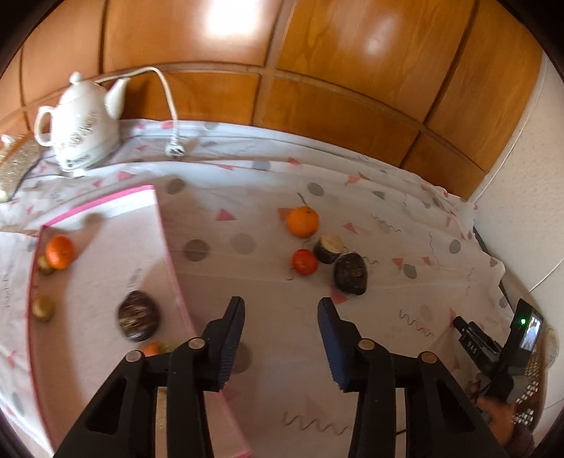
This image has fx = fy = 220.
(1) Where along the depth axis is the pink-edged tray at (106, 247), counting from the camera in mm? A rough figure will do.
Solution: about 191 mm
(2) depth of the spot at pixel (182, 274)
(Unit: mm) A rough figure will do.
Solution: about 201 mm
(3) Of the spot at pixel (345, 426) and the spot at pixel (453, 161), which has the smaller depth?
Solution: the spot at pixel (345, 426)
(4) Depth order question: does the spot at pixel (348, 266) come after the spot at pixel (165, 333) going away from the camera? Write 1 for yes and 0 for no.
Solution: 1
